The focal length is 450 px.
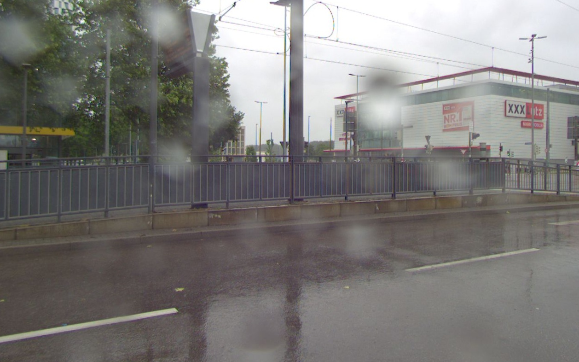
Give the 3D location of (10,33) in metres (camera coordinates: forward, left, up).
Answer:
(29.50, 18.62, 9.41)

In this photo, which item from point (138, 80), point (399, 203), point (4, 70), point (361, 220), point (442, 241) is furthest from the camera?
point (138, 80)

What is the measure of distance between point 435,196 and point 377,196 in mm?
1892

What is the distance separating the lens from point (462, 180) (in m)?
12.1

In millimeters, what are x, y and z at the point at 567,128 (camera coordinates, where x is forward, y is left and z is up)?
(51624, -31622, 5784)

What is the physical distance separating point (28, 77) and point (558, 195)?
1191 inches

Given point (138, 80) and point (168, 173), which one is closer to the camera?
point (168, 173)

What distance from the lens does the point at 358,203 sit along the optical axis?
10079 mm

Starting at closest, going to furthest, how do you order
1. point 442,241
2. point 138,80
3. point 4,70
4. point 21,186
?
point 21,186
point 442,241
point 4,70
point 138,80

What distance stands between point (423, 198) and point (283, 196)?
374 centimetres

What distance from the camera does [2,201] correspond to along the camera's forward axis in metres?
6.67

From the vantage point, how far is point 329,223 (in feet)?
29.6

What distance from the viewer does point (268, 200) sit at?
9185 millimetres

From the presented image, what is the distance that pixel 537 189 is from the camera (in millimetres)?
13711

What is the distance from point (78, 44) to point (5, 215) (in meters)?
33.2

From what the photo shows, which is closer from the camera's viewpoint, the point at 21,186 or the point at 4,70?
the point at 21,186

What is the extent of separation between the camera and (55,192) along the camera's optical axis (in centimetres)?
698

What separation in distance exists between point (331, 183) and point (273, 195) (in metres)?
1.40

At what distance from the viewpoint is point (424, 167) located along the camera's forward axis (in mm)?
11375

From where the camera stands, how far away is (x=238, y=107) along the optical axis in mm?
60119

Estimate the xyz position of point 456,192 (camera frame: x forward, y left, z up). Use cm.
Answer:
(1178, -431, -27)

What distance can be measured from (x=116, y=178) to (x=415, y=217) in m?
6.34
